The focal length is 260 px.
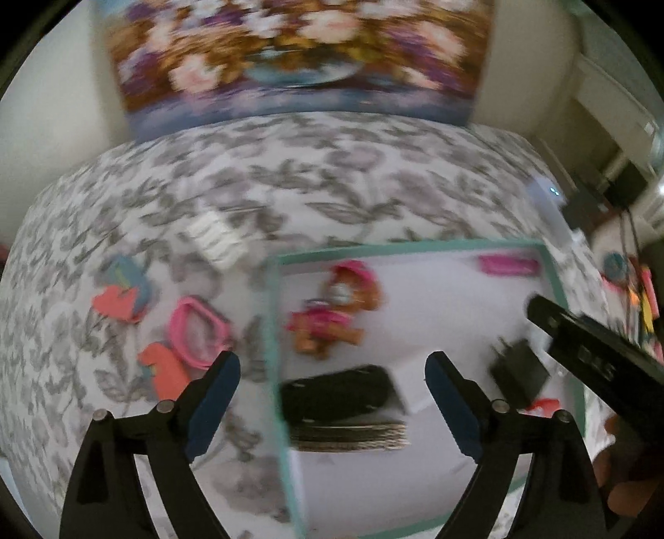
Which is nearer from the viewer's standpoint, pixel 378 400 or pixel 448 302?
pixel 378 400

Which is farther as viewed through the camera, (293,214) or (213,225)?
(293,214)

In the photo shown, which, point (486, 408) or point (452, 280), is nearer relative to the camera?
point (486, 408)

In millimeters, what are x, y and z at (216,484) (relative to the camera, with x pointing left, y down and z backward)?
(95, 165, -145)

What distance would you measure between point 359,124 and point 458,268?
0.810 ft

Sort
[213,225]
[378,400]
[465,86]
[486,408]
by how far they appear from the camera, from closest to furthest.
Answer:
1. [486,408]
2. [378,400]
3. [213,225]
4. [465,86]

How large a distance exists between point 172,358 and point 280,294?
106 millimetres

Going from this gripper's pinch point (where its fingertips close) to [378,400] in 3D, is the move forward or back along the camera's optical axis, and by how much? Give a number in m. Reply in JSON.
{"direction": "forward", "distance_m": 0.027}

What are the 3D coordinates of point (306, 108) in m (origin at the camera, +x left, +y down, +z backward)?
(0.036, -0.268, -0.318)

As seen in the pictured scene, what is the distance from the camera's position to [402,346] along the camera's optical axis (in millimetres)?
195

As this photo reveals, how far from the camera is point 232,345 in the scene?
0.194 metres

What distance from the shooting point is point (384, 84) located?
0.285 metres

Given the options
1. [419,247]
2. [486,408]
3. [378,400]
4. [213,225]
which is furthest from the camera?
[419,247]

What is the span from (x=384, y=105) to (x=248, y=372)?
15.67 inches

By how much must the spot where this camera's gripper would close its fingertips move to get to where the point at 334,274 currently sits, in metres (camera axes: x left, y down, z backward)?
(-0.003, -0.043, -0.058)

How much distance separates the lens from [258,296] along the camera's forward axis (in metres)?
0.211

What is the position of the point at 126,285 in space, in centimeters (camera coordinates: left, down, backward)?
(20.2, 0.1, -19.2)

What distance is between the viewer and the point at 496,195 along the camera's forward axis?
27.1cm

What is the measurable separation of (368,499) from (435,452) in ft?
0.217

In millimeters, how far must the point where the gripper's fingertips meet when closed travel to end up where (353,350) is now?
67

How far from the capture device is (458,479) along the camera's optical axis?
14.9cm

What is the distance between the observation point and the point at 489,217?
0.837ft

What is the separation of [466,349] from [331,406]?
0.411 feet

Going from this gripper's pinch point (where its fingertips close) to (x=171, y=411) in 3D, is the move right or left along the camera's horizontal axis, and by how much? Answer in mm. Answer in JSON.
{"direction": "left", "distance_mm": 54}

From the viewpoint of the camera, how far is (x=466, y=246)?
8.25 inches

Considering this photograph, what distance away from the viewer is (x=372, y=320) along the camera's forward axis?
0.663 ft

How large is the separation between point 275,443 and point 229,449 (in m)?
0.040
